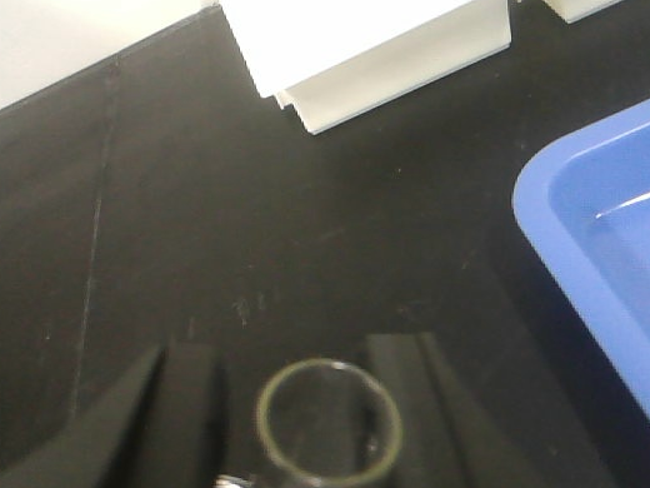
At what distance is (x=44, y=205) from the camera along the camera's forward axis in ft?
1.527

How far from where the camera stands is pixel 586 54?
339 millimetres

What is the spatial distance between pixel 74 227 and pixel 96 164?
68mm

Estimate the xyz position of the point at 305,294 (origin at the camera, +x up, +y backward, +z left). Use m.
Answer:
(-0.025, -0.305, 0.010)

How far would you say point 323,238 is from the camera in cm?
32.6

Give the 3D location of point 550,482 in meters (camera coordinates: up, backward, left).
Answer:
(-0.078, -0.213, -0.074)

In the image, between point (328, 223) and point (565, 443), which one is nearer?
point (565, 443)

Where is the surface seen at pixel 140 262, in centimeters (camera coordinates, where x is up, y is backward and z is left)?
(-1.1, -37.5, 11.4)

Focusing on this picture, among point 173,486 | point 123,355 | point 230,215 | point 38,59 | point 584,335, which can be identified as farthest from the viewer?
point 38,59

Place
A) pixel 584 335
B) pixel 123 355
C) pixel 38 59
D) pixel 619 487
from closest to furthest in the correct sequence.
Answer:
pixel 619 487
pixel 584 335
pixel 123 355
pixel 38 59

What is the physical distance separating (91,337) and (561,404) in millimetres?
247

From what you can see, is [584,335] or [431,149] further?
[431,149]

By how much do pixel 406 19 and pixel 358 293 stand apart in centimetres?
14.2

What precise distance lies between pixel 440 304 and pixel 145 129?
1.015ft

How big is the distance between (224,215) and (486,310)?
0.175 m

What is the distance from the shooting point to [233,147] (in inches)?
16.41

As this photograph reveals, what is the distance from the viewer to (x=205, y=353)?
0.335 feet

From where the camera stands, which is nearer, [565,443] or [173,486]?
[173,486]

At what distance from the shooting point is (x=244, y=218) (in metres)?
0.363

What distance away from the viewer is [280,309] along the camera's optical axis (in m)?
0.306

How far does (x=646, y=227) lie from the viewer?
25.6 centimetres

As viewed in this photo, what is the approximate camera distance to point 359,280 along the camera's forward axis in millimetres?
298

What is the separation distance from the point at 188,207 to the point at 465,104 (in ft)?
0.594
